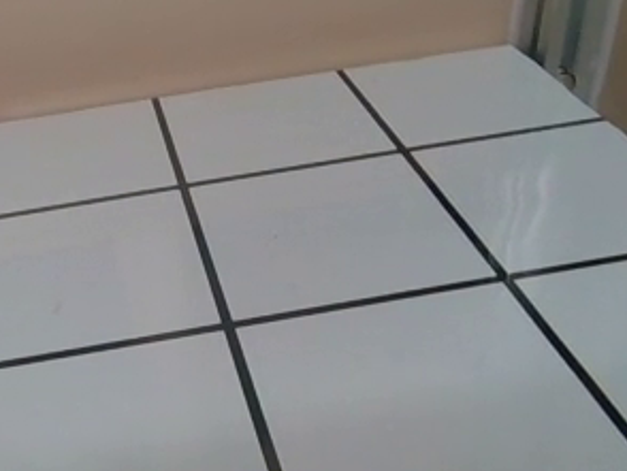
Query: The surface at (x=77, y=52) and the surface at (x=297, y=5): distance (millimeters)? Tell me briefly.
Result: ~123 mm
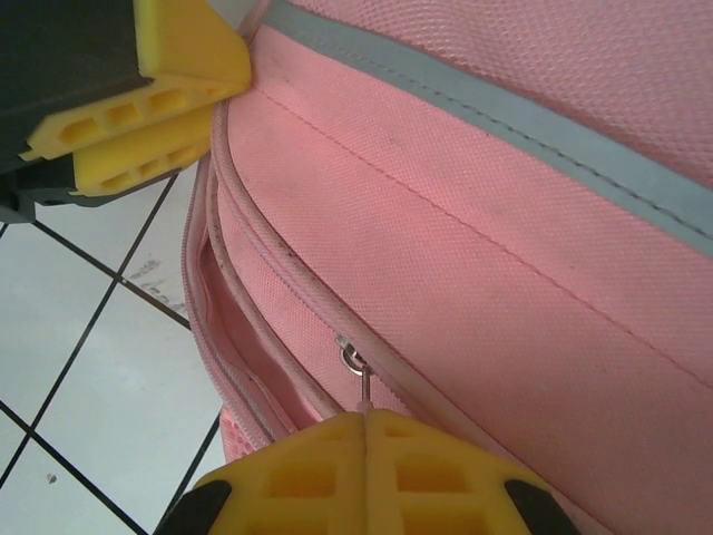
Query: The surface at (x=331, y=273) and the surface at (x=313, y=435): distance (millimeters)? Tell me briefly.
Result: ~48 mm
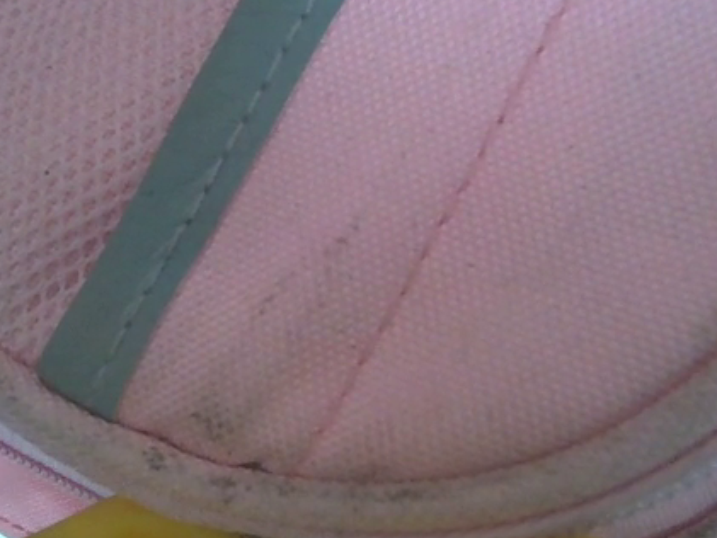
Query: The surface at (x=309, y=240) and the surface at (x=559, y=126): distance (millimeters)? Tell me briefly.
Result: ~30 mm
